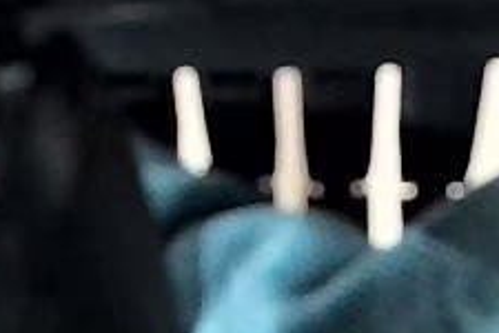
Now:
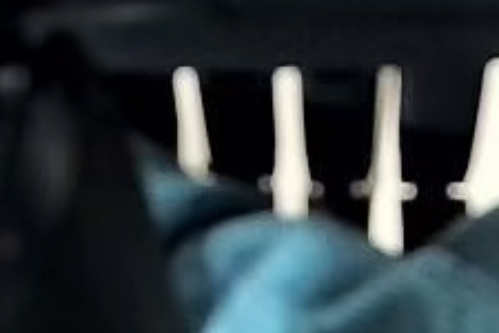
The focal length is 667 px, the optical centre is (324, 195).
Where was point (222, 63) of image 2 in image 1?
on the gripper
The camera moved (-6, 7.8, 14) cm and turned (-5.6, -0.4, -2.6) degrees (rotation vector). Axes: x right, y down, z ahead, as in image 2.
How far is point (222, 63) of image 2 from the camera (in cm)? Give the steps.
Same point in image 1: it moves with the camera, so can't triangulate
Depth ~ 7.8 cm
